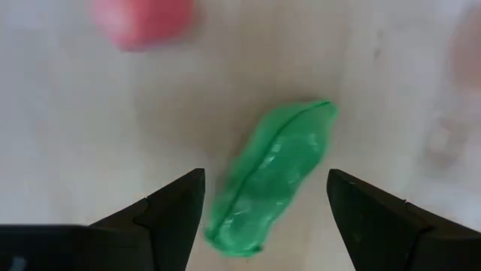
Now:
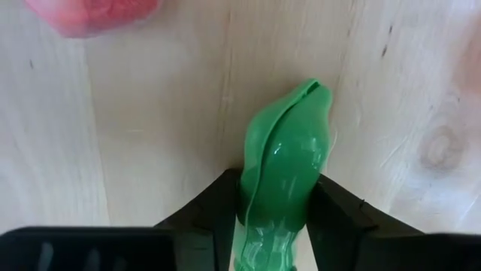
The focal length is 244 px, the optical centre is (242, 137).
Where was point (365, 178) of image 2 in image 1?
[375, 169]
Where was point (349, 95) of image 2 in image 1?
[351, 92]
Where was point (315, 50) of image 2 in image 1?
[316, 55]
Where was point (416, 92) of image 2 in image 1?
[413, 86]
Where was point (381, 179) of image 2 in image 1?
[391, 169]
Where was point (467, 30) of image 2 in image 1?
[451, 30]
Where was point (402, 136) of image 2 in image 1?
[405, 128]
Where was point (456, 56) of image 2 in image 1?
[446, 53]
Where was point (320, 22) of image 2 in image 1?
[319, 33]
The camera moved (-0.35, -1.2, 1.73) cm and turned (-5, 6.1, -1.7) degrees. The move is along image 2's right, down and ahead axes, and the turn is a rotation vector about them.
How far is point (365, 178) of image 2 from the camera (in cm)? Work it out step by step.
Same point in image 1: (375, 169)
Lens distortion: small
Without the rotation = (375, 169) rotated by (5, -6.1, 1.7) degrees = (342, 150)
Shift in y = 150 - 178 = -28 px
Pixels from centre = 150 - 137 = 13 px
Depth = (focal length * move down - pixels from centre * move ahead) / shift = (244 * (-1.2) - 13 * 1.73) / (-28) = (-292.8 - 22.49) / (-28) = -315.29 / (-28) = 11.3 cm
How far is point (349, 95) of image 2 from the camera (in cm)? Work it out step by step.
Same point in image 1: (351, 92)
Lens distortion: small
Without the rotation = (351, 92) rotated by (5, -6.1, 1.7) degrees = (324, 75)
Shift in x = 324 - 349 = -25 px
Pixels from centre = 324 - 242 = 82 px
Depth = (focal length * move right - pixels from centre * move ahead) / shift = (244 * (-0.35) - 82 * 1.73) / (-25) = (-85.4 - 141.86) / (-25) = -227.26 / (-25) = 9.1 cm
